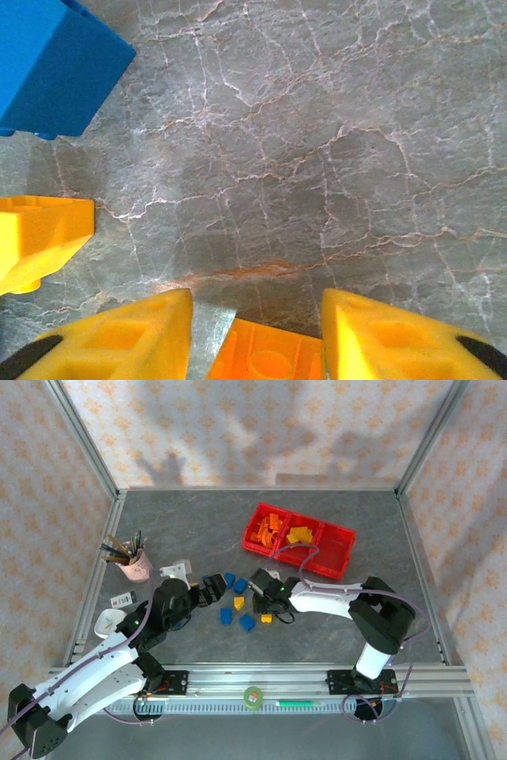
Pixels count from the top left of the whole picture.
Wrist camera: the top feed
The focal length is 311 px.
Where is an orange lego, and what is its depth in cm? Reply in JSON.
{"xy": [273, 358], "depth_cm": 8.7}
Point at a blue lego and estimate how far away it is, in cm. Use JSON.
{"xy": [50, 67], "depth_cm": 8.4}
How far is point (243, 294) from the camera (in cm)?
10.8
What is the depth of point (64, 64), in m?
0.087
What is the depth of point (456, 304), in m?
0.096
